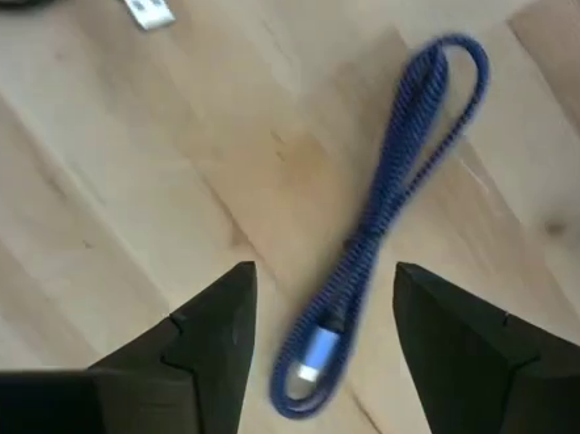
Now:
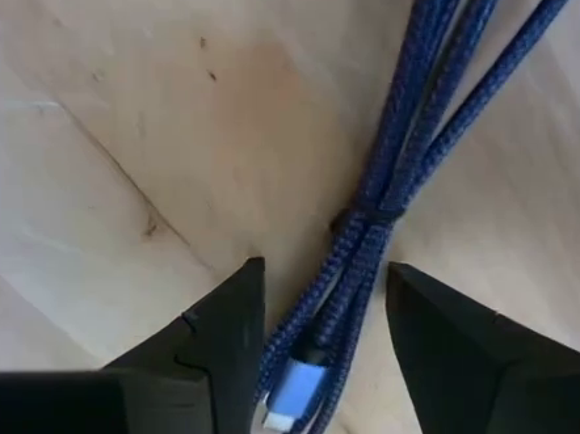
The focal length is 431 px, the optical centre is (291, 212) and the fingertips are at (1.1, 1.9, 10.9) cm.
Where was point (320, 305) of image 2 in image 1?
[337, 291]
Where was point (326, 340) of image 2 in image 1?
[339, 315]
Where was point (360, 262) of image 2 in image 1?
[361, 264]
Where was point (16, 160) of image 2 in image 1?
[165, 196]
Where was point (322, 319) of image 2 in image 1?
[337, 300]
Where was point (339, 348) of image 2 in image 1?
[346, 321]
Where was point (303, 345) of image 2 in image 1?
[325, 317]
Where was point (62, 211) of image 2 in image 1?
[186, 228]
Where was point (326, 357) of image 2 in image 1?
[339, 327]
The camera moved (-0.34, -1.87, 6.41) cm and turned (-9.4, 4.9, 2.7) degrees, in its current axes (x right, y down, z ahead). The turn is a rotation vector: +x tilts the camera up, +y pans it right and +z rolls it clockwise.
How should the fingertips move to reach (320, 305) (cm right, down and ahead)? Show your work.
In image 1: (337, 291)
Lens distortion: small
Without the rotation = (337, 291) rotated by (9.4, -4.9, -2.7) degrees = (301, 218)
Parallax in y = 218 - 305 = -87 px
Pixels from centre = 218 - 212 = 6 px
Depth = (focal length * move down - pixels from centre * move ahead) / parallax = (431 * (-1.87) - 6 * 6.41) / (-87) = (-805.97 - 38.46) / (-87) = -844.43 / (-87) = 9.7 cm
Right of the camera = (x - centre x) * depth / focal length = (320 - 291) * 9.7 / 431 = 0.7 cm
Down from the camera = (y - centre y) * depth / focal length = (305 - 212) * 9.7 / 431 = 2.1 cm
From the fingertips = (right, down, depth) - fingertips = (0.7, 2.1, 9.7) - (1.1, 1.9, 10.9) = (-0.4, 0.2, -1.2) cm
Would the fingertips close on that exact spot? yes
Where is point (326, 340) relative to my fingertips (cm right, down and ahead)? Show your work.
In image 1: (339, 315)
Lens distortion: small
Without the rotation = (339, 315) rotated by (9.4, -4.9, -2.7) degrees = (304, 241)
Parallax in y = 241 - 340 = -99 px
Pixels from centre = 241 - 212 = 29 px
Depth = (focal length * move down - pixels from centre * move ahead) / parallax = (431 * (-1.87) - 29 * 6.41) / (-99) = (-805.97 - 185.89) / (-99) = -991.86 / (-99) = 10.0 cm
Right of the camera = (x - centre x) * depth / focal length = (326 - 291) * 10.0 / 431 = 0.8 cm
Down from the camera = (y - centre y) * depth / focal length = (340 - 212) * 10.0 / 431 = 3.0 cm
From the fingertips = (right, down, depth) - fingertips = (0.8, 3.0, 10.0) - (1.1, 1.9, 10.9) = (-0.3, 1.1, -0.9) cm
Would the fingertips close on that exact spot? yes
